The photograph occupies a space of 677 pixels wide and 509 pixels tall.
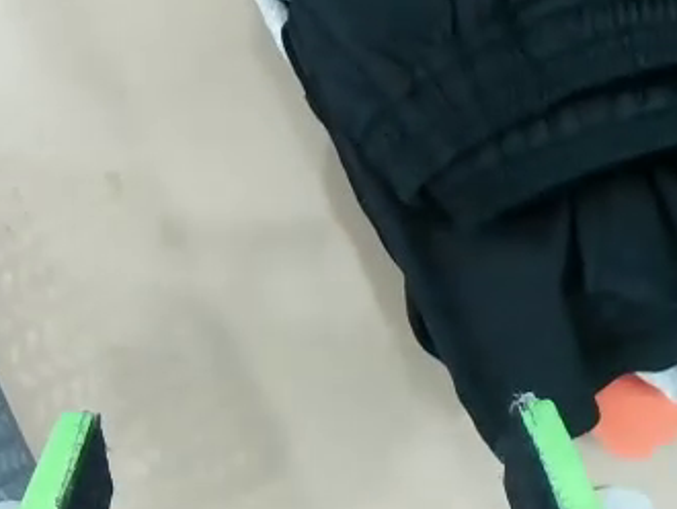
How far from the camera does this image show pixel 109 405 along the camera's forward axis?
0.385 meters

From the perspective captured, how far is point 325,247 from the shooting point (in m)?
0.378

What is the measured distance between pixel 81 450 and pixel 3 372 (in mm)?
307

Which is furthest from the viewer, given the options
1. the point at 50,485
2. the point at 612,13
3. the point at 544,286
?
the point at 544,286

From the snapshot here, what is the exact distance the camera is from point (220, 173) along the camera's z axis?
38.1 cm

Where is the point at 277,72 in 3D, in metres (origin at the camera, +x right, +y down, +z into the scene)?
(-0.031, -0.095, 0.380)

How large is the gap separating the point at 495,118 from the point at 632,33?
0.056 m

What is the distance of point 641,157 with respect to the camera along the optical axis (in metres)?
0.236

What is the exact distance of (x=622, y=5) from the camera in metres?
0.225

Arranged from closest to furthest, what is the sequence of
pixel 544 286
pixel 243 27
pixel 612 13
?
pixel 612 13 → pixel 544 286 → pixel 243 27

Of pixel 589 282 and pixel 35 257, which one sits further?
pixel 35 257

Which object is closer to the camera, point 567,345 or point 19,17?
point 567,345

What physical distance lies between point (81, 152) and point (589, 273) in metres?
0.274

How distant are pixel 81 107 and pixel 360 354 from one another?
201 mm

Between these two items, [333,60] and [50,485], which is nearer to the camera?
[50,485]

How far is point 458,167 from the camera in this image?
23.9cm

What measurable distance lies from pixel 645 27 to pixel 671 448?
0.801 ft

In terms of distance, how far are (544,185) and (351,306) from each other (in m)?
0.161

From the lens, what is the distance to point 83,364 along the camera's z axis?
385 mm

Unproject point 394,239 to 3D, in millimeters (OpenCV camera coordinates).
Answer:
(20, -5, 265)

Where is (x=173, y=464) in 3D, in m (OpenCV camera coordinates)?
(-0.087, 0.114, 0.383)

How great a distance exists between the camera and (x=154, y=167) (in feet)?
1.256

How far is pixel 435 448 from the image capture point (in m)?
0.376
